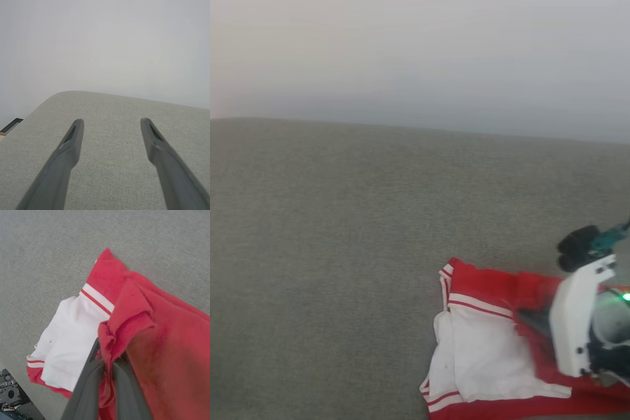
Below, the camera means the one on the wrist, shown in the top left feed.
Of the two, point (x=82, y=197) and point (x=34, y=103), the farther is point (x=34, y=103).
The estimated depth of point (x=140, y=78) from the camera is 24.9 in.
A string stretched from point (x=109, y=49) to point (x=140, y=16) would measure 6.8 in.
The vector from point (x=125, y=91) to point (x=34, y=103) has a length of 20.6 in.
The camera is separated from point (x=31, y=73) by 29.4 in.
The distance between the lens and point (x=125, y=91) is 26.7 in.
